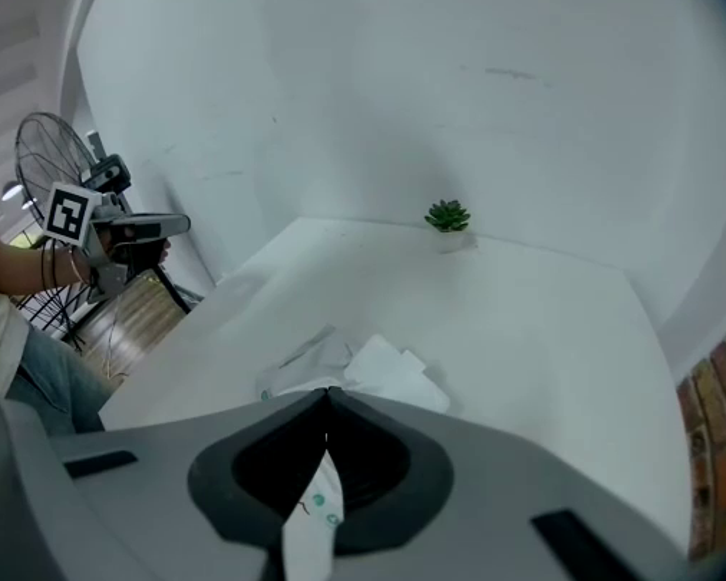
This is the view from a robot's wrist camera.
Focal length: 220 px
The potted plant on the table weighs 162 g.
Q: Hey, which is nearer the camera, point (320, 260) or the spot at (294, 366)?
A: the spot at (294, 366)
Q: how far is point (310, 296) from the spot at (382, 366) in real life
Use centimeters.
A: 18.2 cm
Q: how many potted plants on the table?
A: just one
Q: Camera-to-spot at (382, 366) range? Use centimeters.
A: 17.8 cm
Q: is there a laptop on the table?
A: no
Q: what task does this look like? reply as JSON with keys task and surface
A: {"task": "handling crumpled white sheet-like material with grippers", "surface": "white table"}
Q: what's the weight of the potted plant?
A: The potted plant weighs 162 g.
